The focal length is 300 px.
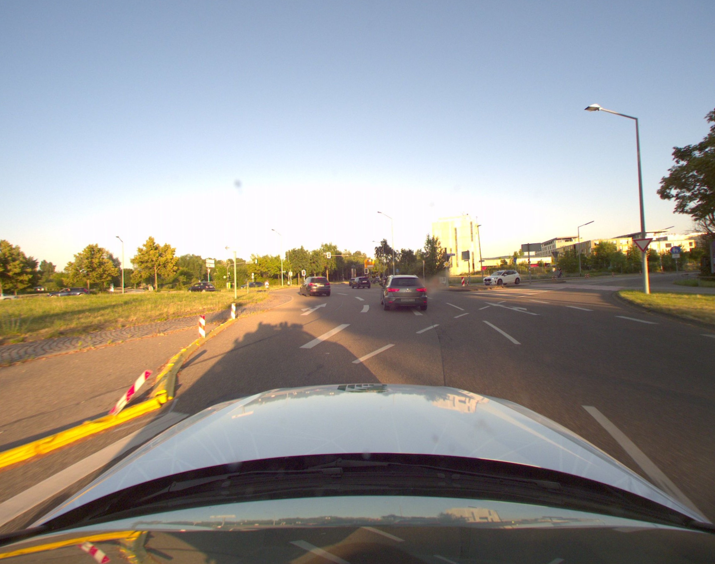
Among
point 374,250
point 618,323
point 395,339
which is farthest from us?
point 374,250

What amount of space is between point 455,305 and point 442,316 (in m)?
3.81

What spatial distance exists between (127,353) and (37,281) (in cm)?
7321

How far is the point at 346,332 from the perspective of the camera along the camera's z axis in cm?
762

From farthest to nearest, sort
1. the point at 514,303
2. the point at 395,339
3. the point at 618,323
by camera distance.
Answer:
the point at 514,303
the point at 618,323
the point at 395,339

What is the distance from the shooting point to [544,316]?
31.9 ft

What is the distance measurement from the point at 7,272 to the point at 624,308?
73.2 meters

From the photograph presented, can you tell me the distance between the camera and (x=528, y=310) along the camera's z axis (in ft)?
36.5

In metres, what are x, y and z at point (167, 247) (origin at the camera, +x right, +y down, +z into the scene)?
(-36.32, -6.66, 57.85)

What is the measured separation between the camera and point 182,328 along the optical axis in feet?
28.4

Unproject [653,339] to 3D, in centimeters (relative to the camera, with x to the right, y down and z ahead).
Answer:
(618, 117, 637)

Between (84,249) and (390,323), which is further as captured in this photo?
(84,249)

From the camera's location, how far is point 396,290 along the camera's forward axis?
1113cm

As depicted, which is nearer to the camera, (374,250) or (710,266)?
(710,266)

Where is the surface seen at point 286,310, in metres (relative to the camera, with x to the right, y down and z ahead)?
(-3.03, 1.17, 12.97)

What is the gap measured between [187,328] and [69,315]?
5.28 meters

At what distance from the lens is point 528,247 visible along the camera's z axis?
3122 centimetres

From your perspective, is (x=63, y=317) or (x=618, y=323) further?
(x=63, y=317)

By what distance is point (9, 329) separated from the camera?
7239 mm

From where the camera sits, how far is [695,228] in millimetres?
25514

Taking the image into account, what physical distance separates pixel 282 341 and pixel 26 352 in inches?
190

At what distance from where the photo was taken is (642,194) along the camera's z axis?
16.1m

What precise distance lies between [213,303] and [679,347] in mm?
14919
